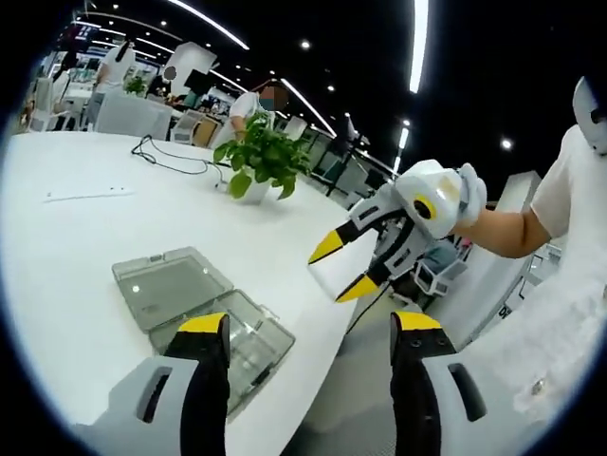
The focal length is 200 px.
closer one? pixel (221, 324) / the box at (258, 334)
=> Pixel (221, 324).
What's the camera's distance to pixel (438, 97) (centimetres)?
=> 220.6 cm.
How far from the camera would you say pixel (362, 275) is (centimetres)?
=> 21.0 cm.
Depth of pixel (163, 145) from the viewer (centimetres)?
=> 74.7 cm.
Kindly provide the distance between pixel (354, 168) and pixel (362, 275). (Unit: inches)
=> 217.8 in.
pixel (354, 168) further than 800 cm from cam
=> No.
